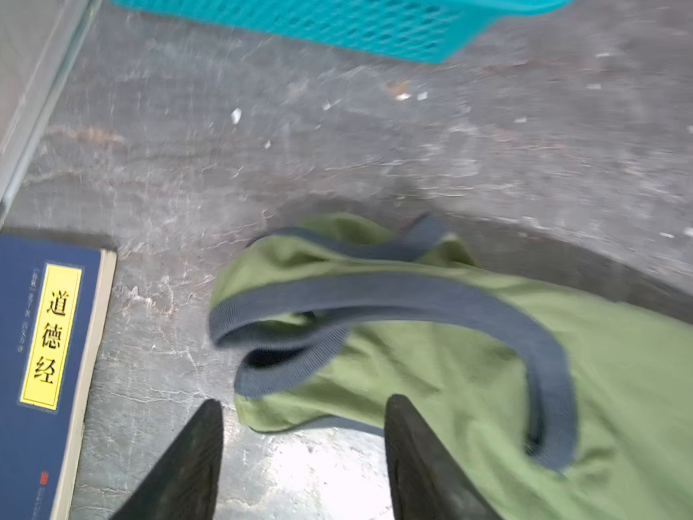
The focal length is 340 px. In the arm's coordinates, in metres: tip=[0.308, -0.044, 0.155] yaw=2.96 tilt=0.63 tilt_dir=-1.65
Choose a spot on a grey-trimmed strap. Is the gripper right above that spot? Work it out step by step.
Grey-trimmed strap: pixel (397, 298)
Going straight down, the gripper lands at: (313, 355)
Offset right in the picture ≈ 0.048 m
Offset up in the picture ≈ 0.032 m
Picture right, in the arm's axes = (cos(yaw), sin(yaw)) = (cos(2.96), sin(2.96)) = (-0.984, 0.181)
Picture up, in the arm's axes = (-sin(yaw), cos(yaw)) = (-0.181, -0.984)
Move = offset right × picture right + offset up × picture up = 0.048 × (-0.984, 0.181) + 0.032 × (-0.181, -0.984) = (-0.053, -0.023) m
Goal = tip + move = (0.308, -0.044) + (-0.053, -0.023) = (0.255, -0.067) m
Distance to move = √((-0.053)² + (-0.023)²) = 0.058 m
Lined up (within 0.02 m)? 0.058 ≥ 0.02, so no
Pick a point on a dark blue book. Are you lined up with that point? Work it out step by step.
Dark blue book: pixel (2, 376)
Going straight down, the gripper lands at: (313, 355)
Offset right in the picture ≈ -0.225 m
Offset up in the picture ≈ -0.020 m
Picture right, in the arm's axes = (cos(yaw), sin(yaw)) = (cos(2.96), sin(2.96)) = (-0.984, 0.181)
Picture up, in the arm's axes = (-sin(yaw), cos(yaw)) = (-0.181, -0.984)
Move = offset right × picture right + offset up × picture up = -0.225 × (-0.984, 0.181) + (-0.020) × (-0.181, -0.984) = (0.225, -0.021) m
Goal = tip + move = (0.308, -0.044) + (0.225, -0.021) = (0.533, -0.065) m
Distance to move = √(0.225² + (-0.021)²) = 0.226 m
Lined up (within 0.02 m)? 0.226 ≥ 0.02, so no
